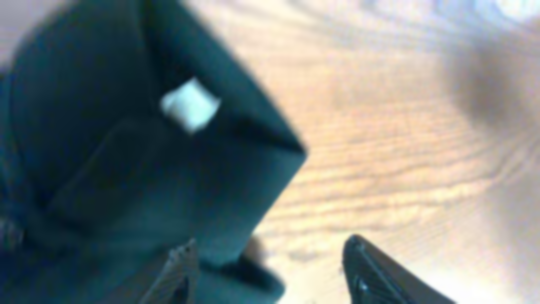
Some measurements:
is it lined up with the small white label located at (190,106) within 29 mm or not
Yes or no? no
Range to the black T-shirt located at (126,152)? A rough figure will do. The black T-shirt located at (126,152) appears at a camera distance of 175 mm.
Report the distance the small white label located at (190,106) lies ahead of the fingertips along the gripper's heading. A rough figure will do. The small white label located at (190,106) lies ahead of the gripper tips, along the gripper axis, by 125 mm.
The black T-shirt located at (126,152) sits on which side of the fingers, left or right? The lateral correction needed for the black T-shirt located at (126,152) is to the left.
